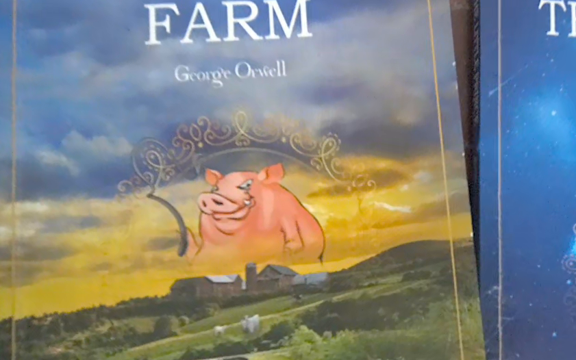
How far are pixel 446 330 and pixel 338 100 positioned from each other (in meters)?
0.079

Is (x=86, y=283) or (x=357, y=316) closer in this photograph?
(x=357, y=316)

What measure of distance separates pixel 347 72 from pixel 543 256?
9.0 cm

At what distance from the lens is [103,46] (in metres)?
0.183

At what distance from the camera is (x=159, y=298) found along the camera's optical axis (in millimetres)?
157

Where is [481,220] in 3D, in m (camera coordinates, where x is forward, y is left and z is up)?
(0.150, -0.067, -0.012)

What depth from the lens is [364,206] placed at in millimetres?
149

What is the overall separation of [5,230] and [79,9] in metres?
0.071

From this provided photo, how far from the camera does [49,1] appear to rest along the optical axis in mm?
190

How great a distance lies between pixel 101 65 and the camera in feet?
0.594

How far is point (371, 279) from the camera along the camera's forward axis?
142 mm

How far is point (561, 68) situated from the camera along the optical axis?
15.8 cm

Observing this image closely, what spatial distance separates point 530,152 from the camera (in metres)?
0.152

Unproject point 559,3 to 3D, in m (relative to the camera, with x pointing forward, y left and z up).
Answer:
(0.165, -0.102, 0.064)

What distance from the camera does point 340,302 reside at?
0.143 metres

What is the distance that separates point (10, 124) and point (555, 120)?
18.1 cm

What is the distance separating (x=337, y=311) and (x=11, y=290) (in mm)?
98

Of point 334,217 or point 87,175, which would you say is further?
point 87,175

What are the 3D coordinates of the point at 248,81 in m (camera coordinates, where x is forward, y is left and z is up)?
(0.170, 0.010, 0.030)

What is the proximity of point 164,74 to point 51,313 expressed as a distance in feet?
0.257

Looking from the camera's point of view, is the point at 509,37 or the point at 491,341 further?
the point at 509,37
